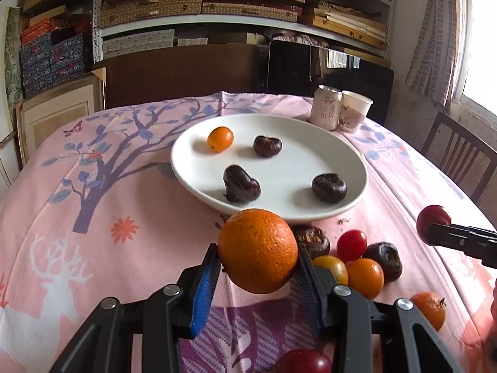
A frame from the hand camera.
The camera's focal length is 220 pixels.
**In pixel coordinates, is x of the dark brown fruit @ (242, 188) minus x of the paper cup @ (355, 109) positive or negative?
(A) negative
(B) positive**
A

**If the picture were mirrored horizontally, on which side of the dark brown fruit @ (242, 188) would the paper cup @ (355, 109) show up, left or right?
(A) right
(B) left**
B

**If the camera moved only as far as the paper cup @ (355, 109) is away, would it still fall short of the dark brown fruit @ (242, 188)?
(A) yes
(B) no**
B

